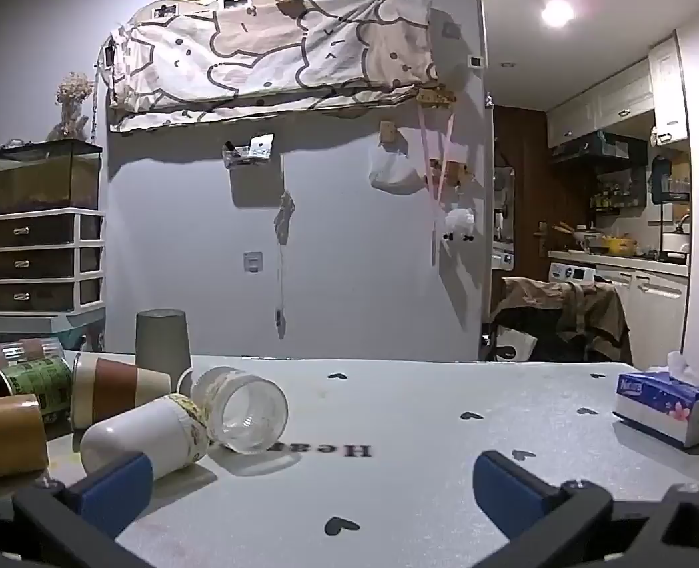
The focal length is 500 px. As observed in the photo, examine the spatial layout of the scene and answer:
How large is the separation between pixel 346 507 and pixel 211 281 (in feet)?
3.734

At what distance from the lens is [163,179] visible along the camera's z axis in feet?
4.502

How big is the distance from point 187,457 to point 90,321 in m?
1.095

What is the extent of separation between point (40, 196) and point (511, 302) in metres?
1.383

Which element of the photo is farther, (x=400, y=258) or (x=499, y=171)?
(x=499, y=171)

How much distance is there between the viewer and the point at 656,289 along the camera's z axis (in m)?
2.030

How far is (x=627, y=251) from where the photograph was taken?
2.697 metres

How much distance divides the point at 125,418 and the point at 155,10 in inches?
56.69

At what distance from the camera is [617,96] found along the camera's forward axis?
7.800ft

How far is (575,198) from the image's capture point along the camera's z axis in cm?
345.6

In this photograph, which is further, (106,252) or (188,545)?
(106,252)

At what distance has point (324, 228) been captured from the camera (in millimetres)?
1391

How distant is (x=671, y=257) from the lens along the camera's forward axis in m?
1.943

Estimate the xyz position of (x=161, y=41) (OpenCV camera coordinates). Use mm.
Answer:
(-556, -755, 1311)

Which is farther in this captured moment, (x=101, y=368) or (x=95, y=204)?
(x=95, y=204)

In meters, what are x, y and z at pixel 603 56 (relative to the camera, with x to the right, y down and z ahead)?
(1.343, -1.224, 2.179)

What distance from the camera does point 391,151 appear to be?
1.367m
